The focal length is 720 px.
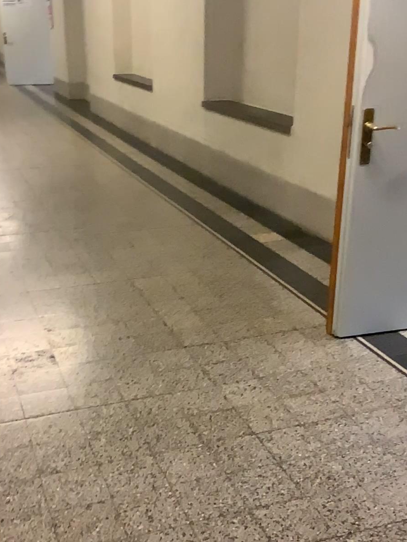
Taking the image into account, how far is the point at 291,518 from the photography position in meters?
2.23

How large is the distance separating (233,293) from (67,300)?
92 centimetres

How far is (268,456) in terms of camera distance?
2.55m

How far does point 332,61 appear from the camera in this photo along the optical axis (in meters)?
4.56

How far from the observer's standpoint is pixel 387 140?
3.23 m

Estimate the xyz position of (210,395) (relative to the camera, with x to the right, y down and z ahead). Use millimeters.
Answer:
(27, 513, 2960)

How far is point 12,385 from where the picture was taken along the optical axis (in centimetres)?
302

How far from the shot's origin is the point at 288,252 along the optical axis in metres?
4.63

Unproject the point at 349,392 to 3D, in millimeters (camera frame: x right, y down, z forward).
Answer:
(607, 505, 3012)

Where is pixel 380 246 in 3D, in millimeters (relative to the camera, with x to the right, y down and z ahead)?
(827, -116, 3424)

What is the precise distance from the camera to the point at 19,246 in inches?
186

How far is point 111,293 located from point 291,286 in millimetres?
1020

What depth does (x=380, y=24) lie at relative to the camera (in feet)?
10.0

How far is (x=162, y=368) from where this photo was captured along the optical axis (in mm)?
3182

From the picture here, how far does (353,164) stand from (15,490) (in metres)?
1.97
